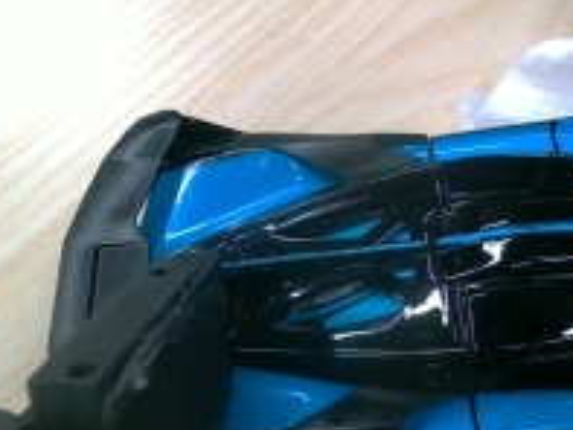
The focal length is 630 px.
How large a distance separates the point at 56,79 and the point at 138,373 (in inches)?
5.25

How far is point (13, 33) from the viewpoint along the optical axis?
0.639ft

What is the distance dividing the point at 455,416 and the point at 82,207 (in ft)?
0.23

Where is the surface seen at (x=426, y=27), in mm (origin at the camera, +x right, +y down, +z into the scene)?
(39, -52, 175)

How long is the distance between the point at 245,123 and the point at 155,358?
0.10m

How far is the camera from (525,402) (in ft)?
0.31

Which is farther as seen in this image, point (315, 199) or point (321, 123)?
point (321, 123)

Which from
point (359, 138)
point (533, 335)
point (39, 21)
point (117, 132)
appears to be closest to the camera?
point (533, 335)

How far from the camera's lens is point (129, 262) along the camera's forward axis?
0.10 meters

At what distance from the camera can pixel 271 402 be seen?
0.09 m

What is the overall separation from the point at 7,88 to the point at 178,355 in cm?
13.2

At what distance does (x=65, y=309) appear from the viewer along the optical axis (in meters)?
0.10

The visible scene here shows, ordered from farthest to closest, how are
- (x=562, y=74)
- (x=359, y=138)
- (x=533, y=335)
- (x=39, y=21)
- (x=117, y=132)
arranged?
1. (x=39, y=21)
2. (x=117, y=132)
3. (x=562, y=74)
4. (x=359, y=138)
5. (x=533, y=335)

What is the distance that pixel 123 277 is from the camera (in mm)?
101

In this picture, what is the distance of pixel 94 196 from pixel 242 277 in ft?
0.10

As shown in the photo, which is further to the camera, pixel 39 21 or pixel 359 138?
pixel 39 21

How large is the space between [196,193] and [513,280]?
0.181 ft

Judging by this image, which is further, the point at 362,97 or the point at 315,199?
the point at 362,97

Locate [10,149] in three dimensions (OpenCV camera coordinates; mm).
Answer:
(-67, -16, 172)

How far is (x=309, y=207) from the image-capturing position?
0.10m

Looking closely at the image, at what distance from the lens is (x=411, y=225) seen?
99mm

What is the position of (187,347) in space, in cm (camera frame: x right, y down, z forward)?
(-1.2, 1.6, 8.0)

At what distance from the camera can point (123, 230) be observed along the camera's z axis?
0.10 meters
